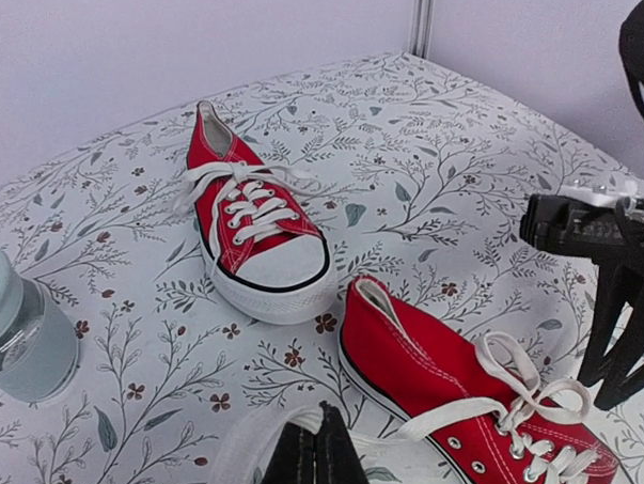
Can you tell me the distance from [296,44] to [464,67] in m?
0.36

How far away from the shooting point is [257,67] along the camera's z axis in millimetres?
555

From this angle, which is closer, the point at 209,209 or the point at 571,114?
the point at 209,209

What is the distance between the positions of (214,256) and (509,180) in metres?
0.34

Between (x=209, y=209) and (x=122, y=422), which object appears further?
(x=209, y=209)

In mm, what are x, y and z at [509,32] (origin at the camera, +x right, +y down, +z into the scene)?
(354, -389, 542)

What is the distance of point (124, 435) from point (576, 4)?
2.576 ft

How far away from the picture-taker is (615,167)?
1.419ft

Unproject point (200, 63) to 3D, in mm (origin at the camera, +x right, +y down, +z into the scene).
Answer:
(-185, -272, 490)

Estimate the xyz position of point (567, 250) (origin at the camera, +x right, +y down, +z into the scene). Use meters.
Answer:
(0.105, 0.004, 0.132)

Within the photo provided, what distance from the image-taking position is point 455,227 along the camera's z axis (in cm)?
33.1

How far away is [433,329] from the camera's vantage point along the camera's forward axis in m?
0.21

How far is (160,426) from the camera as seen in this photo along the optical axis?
0.20 metres

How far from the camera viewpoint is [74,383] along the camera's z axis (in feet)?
0.70

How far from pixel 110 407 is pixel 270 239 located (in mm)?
168

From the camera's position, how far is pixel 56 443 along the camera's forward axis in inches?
7.01

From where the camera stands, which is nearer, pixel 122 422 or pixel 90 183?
pixel 122 422

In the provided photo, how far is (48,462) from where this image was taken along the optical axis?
0.17 meters

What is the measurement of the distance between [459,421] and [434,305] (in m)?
0.12

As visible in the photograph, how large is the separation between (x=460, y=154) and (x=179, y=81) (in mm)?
415

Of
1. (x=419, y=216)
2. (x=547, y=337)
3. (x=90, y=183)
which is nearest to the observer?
(x=547, y=337)

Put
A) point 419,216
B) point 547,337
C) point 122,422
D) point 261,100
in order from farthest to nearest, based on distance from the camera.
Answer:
1. point 261,100
2. point 419,216
3. point 547,337
4. point 122,422

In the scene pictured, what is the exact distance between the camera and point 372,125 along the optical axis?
0.46 metres
